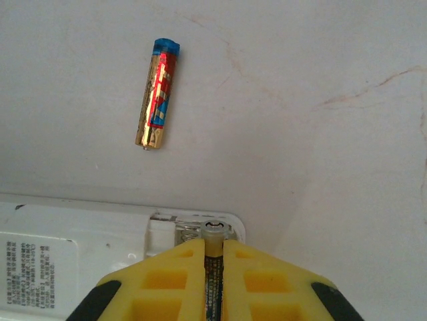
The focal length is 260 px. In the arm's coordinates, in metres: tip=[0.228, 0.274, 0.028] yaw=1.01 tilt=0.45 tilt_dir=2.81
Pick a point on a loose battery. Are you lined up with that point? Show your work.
Loose battery: at (158, 92)
Going straight down, the gripper lands at: (215, 254)
Error right in the image ≈ -0.023 m
Error up in the image ≈ 0.059 m
Image right, in the arm's axes = (cos(yaw), sin(yaw)) = (cos(1.01), sin(1.01)) = (0.532, 0.847)
Image up, in the arm's axes = (-sin(yaw), cos(yaw)) = (-0.847, 0.532)
Move = error right × image right + error up × image up = -0.023 × (0.532, 0.847) + 0.059 × (-0.847, 0.532) = (-0.062, 0.012) m
Target = tip + move = (0.228, 0.274) + (-0.062, 0.012) = (0.166, 0.286) m
Length of the move = √((-0.062)² + 0.012²) = 0.063 m
Lined up (within 0.02 m)? 0.063 ≥ 0.02, so no
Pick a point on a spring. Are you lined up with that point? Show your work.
Spring: at (188, 231)
Going straight down, the gripper lands at: (215, 254)
Error right in the image ≈ -0.010 m
Error up in the image ≈ 0.009 m
Image right, in the arm's axes = (cos(yaw), sin(yaw)) = (cos(1.01), sin(1.01)) = (0.532, 0.847)
Image up, in the arm's axes = (-sin(yaw), cos(yaw)) = (-0.847, 0.532)
Move = error right × image right + error up × image up = -0.010 × (0.532, 0.847) + 0.009 × (-0.847, 0.532) = (-0.013, -0.004) m
Target = tip + move = (0.228, 0.274) + (-0.013, -0.004) = (0.215, 0.270) m
Length of the move = √((-0.013)² + (-0.004)²) = 0.014 m
Lined up (within 0.02 m)? 0.014 < 0.02, so yes
